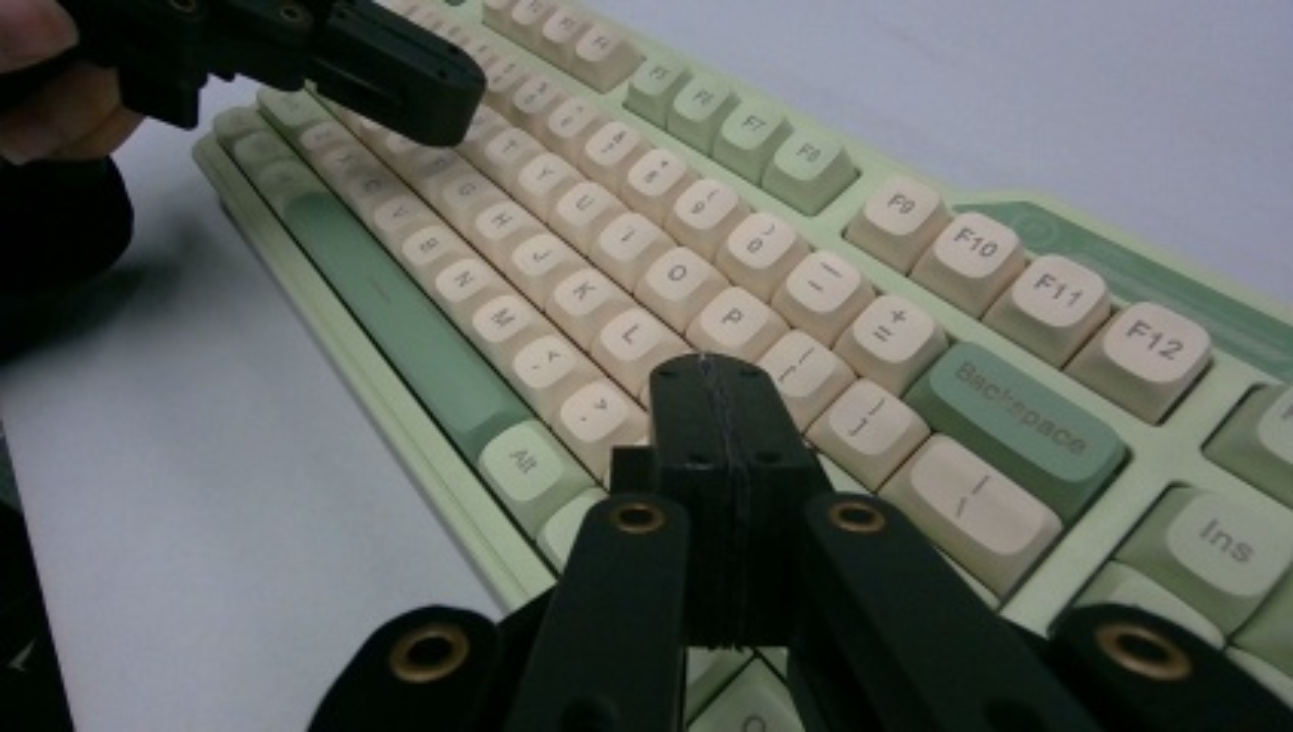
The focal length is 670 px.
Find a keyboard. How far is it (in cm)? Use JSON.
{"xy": [1035, 385], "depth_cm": 12.5}
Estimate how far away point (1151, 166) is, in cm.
19.5
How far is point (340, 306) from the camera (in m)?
0.185
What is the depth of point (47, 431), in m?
0.209
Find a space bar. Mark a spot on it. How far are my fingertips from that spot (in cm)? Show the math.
Where the fingertips would meet: pixel (697, 404), depth ≈ 11.2 cm
Space bar: pixel (458, 388), depth ≈ 15.7 cm
Ahead = object depth − fingertip depth = 15.7 − 11.2 = 4.5 cm
Right of the fingertips ≈ -5.3 cm
Down from the fingertips ≈ -0.1 cm
Straight-line distance = √(ahead² + right² + down²) = √(4.5² + (-5.3)² + (-0.1)²) = 7.0 cm
